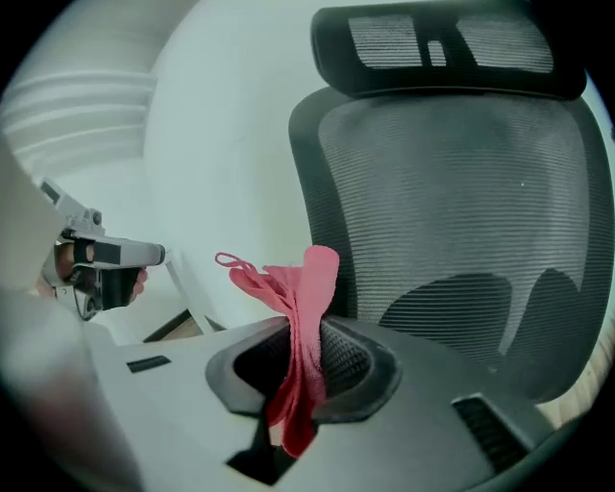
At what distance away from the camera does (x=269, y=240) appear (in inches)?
14.33

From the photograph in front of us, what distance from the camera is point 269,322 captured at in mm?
88

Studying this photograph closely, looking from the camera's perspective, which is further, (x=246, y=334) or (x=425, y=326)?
(x=425, y=326)

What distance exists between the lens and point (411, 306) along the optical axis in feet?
0.397

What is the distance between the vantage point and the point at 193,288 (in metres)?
0.733

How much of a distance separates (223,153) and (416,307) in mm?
529

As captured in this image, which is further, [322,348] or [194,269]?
[194,269]

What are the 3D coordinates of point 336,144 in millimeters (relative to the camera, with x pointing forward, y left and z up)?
(167, -39, 130)

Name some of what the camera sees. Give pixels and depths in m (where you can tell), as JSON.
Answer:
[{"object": "pink cloth", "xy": [292, 317], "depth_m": 0.091}, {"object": "headrest", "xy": [447, 43]}]

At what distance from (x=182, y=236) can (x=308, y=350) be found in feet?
2.692

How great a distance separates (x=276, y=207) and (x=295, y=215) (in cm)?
5.4

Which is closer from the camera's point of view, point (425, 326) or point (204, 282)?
point (425, 326)

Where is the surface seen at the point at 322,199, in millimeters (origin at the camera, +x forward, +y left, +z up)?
(181, -19, 57)

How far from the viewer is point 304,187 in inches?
7.33

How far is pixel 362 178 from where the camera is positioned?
0.152m

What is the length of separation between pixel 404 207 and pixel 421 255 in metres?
0.050

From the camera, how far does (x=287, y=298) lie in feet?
0.334

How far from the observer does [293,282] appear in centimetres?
10.8
